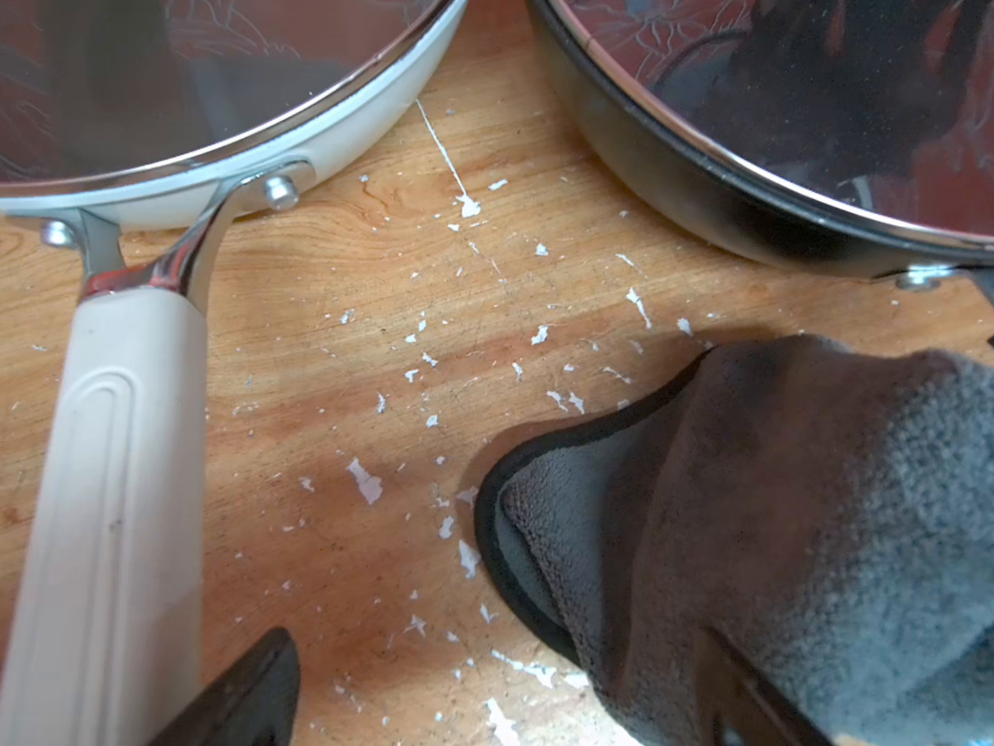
**Based on this wrist cam shot, is the dark grey cloth at 857,509 left of where the TCP is now? Reply YES or NO.**
NO

**Does the hand have to go higher or lower in its camera image to point at the dark grey cloth at 857,509?**
up

**how far till the fingertips are even with the dark grey cloth at 857,509
A rough figure will do.**
approx. 2 centimeters

